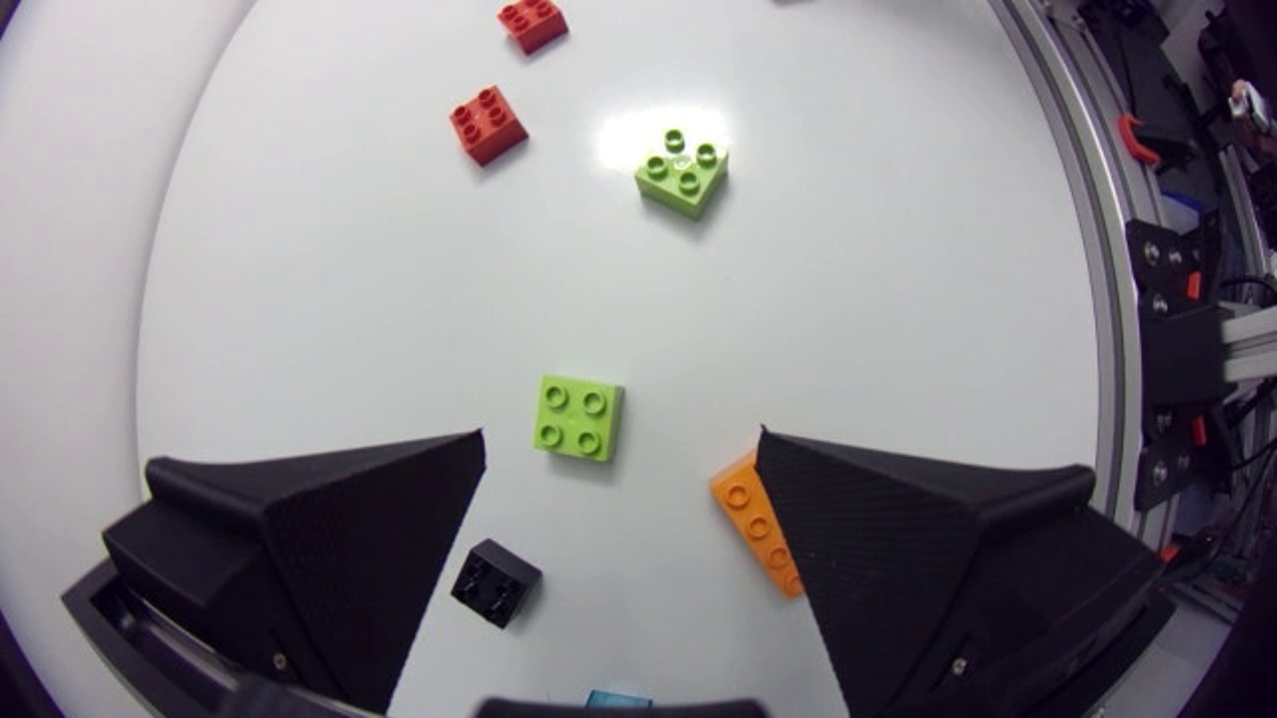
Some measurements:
**Question:** Suppose a hand passes sideways just in front of the lens, blocking the long orange brick at (759, 523) earlier than the black brick at (491, 585). From which side, right or left, did it enter?
**Answer:** Right

**Question:** If you widened the canvas to add room next to the black brick at (491, 585) on the side away from the long orange brick at (759, 523), which edge would you extend, right or left?
**Answer:** Left

**Question:** In a y-up frame laid over the photo, is the y component of the offset vector from the black brick at (491, 585) toward the small green brick at (579, 417) negative or positive?
**Answer:** Positive

